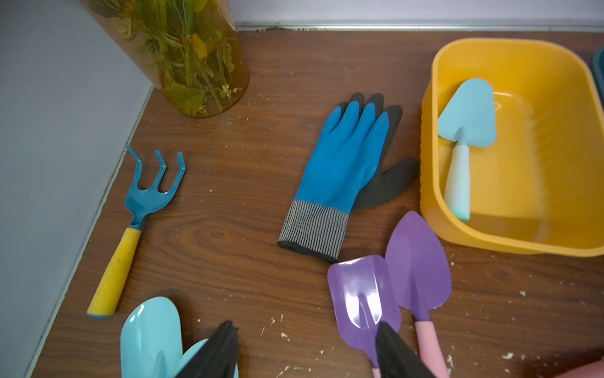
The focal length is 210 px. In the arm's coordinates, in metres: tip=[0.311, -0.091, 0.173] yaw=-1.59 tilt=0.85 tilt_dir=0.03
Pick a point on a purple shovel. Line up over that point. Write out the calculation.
Purple shovel: at (416, 257)
Where the gripper would land: (309, 304)
Offset right in the image ≈ 0.124 m
Offset up in the image ≈ 0.047 m
Image right, in the arm's axes = (cos(yaw), sin(yaw)) = (cos(-1.59), sin(-1.59)) = (-0.019, -1.000)
Image up, in the arm's axes = (-sin(yaw), cos(yaw)) = (1.000, -0.019)
Move = offset right × image right + offset up × image up = 0.124 × (-0.019, -1.000) + 0.047 × (1.000, -0.019) = (0.045, -0.125) m
New position = tip + move = (0.311, -0.091) + (0.045, -0.125) = (0.356, -0.216) m
Distance to move = √(0.045² + (-0.125)²) = 0.133 m
Lined up before the move (within 0.02 m)? 0.133 ≥ 0.02, so no
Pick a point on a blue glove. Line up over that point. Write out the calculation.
Blue glove: at (344, 159)
Where the gripper would land: (309, 304)
Offset right in the image ≈ 0.050 m
Offset up in the image ≈ 0.167 m
Image right, in the arm's axes = (cos(yaw), sin(yaw)) = (cos(-1.59), sin(-1.59)) = (-0.019, -1.000)
Image up, in the arm's axes = (-sin(yaw), cos(yaw)) = (1.000, -0.019)
Move = offset right × image right + offset up × image up = 0.050 × (-0.019, -1.000) + 0.167 × (1.000, -0.019) = (0.166, -0.053) m
New position = tip + move = (0.311, -0.091) + (0.166, -0.053) = (0.477, -0.144) m
Distance to move = √(0.166² + (-0.053)²) = 0.174 m
Lined up before the move (within 0.02 m)? 0.174 ≥ 0.02, so no
